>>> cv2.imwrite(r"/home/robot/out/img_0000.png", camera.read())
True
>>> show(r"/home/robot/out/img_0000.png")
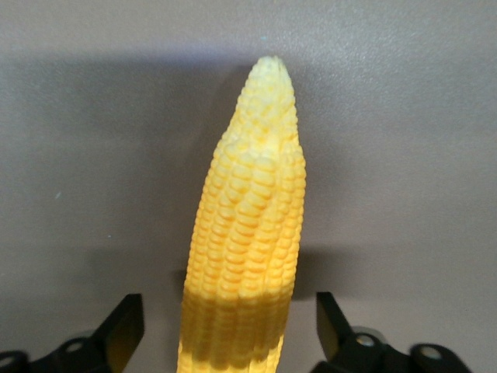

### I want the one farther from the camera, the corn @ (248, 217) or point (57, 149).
Point (57, 149).

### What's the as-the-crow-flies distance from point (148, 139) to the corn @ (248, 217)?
About 0.064 metres.

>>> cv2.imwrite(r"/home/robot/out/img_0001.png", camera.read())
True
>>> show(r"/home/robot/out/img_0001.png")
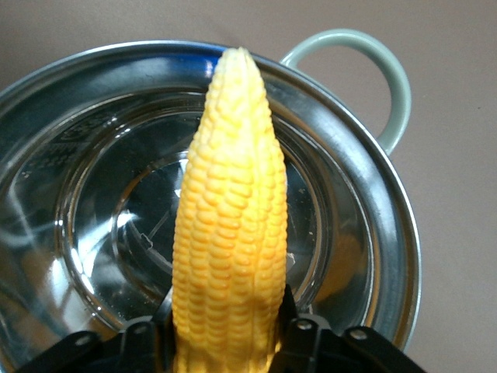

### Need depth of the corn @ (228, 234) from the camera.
About 0.113 metres.

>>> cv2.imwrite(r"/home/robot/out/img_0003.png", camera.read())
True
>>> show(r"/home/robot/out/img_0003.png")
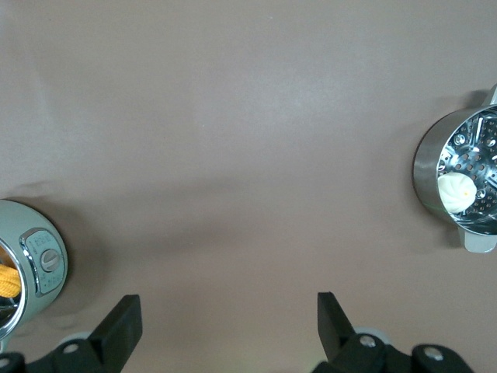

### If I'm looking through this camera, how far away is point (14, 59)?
About 0.562 metres.

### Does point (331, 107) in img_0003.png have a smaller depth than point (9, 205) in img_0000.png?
No.

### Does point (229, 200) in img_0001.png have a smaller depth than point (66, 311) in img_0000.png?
Yes.

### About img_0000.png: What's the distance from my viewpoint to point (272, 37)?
About 0.121 metres.

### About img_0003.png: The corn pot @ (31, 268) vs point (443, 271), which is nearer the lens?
The corn pot @ (31, 268).

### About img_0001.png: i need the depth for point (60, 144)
About 0.163 metres.

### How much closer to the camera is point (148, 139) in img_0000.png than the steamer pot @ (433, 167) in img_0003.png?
0.405 metres.

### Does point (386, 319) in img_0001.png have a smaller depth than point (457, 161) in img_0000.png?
No.

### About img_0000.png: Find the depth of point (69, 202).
About 0.145 metres.

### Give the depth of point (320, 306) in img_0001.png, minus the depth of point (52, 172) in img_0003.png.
-0.390 metres.

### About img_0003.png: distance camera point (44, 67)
About 0.565 metres.

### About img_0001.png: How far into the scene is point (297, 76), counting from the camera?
About 0.129 metres.

